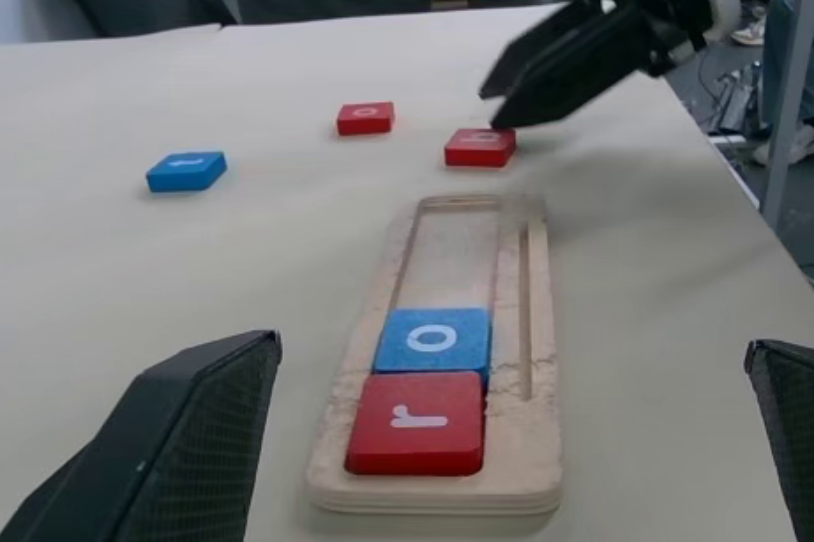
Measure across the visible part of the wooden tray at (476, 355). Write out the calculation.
Actual span ≈ 5.9 cm
Opposite edges: (345, 355), (555, 355)
Span in pixels = 555 - 345 = 210 px
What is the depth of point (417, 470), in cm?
15.4
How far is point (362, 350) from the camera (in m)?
0.194
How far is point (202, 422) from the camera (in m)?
0.072
